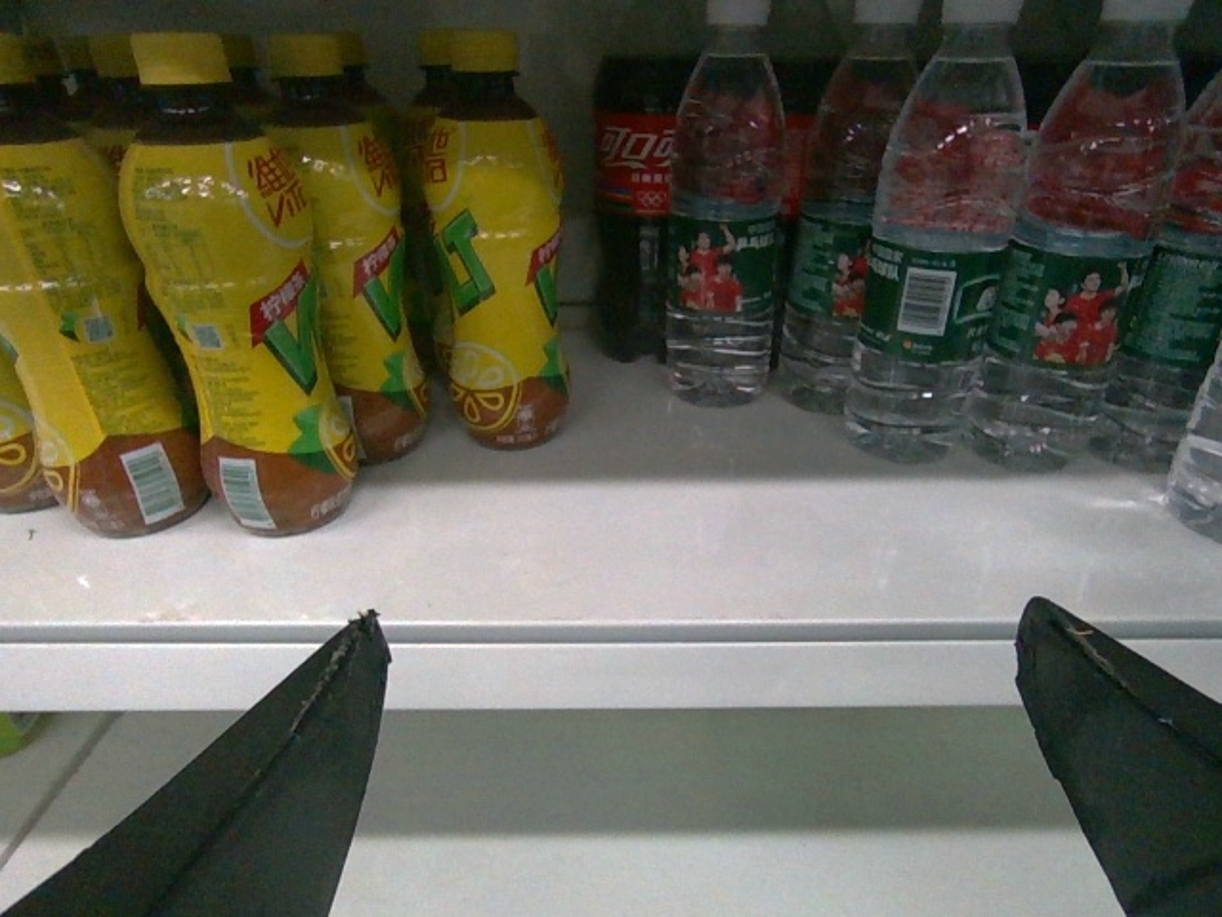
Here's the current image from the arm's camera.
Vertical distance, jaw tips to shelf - 141 mm.
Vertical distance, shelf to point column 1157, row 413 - 37 mm.
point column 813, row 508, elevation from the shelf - 0 mm.
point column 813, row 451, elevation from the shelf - 0 mm.
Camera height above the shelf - 213 mm.
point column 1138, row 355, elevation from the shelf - 65 mm.
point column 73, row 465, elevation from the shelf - 43 mm.
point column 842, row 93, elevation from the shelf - 178 mm.
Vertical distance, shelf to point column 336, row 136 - 167 mm.
